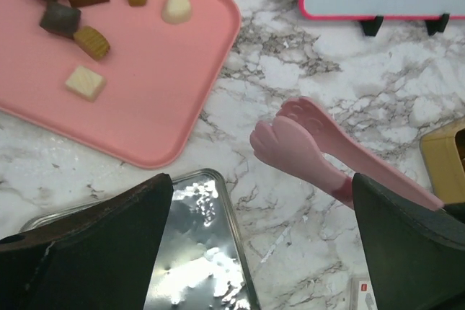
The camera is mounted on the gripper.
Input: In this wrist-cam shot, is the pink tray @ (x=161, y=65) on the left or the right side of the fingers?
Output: Hmm, left.
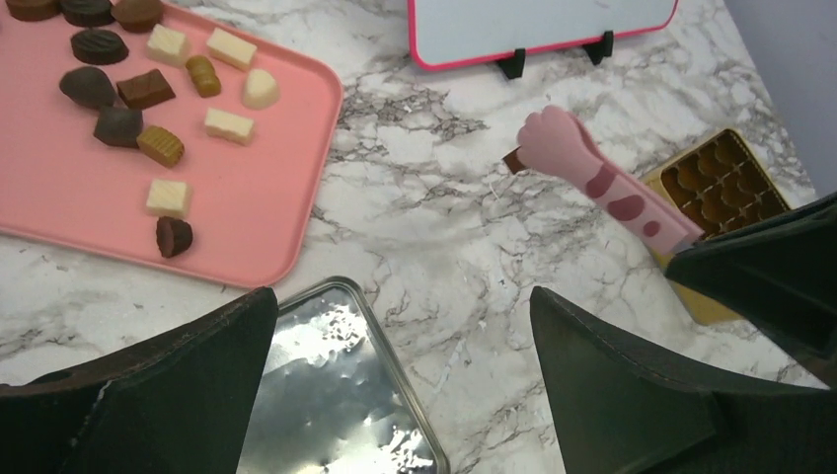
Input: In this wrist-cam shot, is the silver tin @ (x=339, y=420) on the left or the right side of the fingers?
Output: Hmm, left.
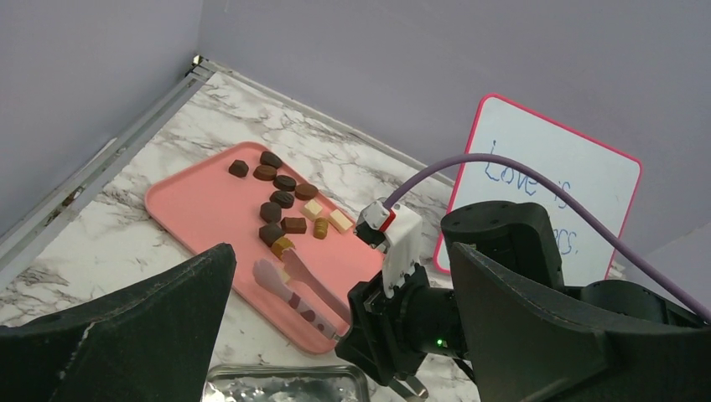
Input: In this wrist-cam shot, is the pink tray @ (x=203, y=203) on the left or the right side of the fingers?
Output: Hmm, left.
